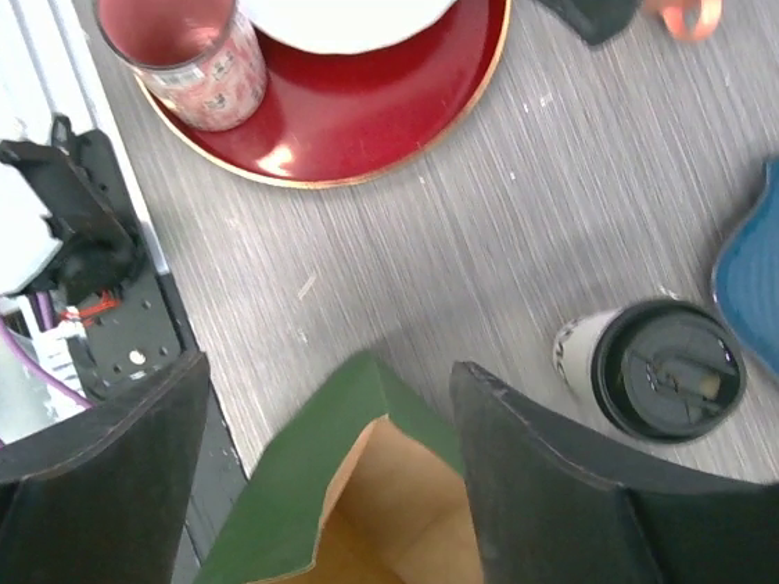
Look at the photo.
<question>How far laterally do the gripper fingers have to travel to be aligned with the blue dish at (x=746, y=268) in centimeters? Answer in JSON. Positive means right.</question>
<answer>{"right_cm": 32.0}</answer>
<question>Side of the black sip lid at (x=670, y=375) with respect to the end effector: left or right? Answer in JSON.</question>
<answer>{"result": "right"}</answer>
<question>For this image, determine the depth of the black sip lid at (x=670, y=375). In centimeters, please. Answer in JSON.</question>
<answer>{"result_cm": 31.5}</answer>
